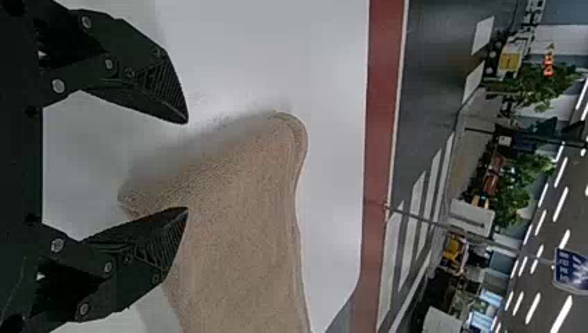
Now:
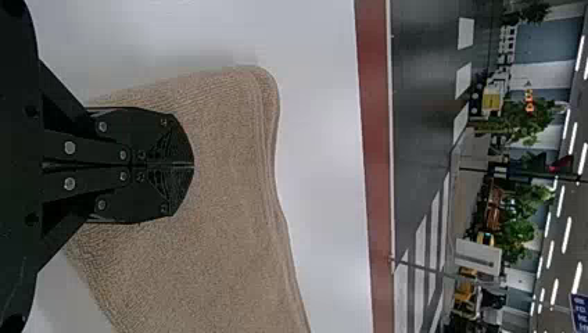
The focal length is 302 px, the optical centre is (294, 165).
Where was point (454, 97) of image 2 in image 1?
[470, 53]
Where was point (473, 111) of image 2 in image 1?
[488, 71]
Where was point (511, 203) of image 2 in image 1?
[510, 171]
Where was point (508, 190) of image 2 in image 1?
[509, 158]
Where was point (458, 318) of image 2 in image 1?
[442, 273]
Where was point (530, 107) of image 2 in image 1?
[549, 70]
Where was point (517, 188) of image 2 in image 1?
[520, 156]
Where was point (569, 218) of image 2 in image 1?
[566, 188]
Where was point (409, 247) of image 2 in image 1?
[405, 199]
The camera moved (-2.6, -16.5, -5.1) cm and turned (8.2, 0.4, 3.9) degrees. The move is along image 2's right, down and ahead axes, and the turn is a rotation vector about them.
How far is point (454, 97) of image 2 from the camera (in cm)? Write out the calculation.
Match in image 1: (470, 53)
Lens distortion: small
With the camera's turn undone = (470, 53) rotated by (-8.2, -0.4, -3.9) degrees = (453, 89)
Disparity in y = 89 - 97 = -8 px, too small to triangulate
Estimated depth ≈ 591.9 cm
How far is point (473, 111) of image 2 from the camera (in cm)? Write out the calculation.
Match in image 1: (488, 71)
Lens distortion: small
With the camera's turn undone = (488, 71) rotated by (-8.2, -0.4, -3.9) degrees = (473, 105)
Disparity in y = 105 - 111 = -6 px, too small to triangulate
Estimated depth ≈ 786.5 cm
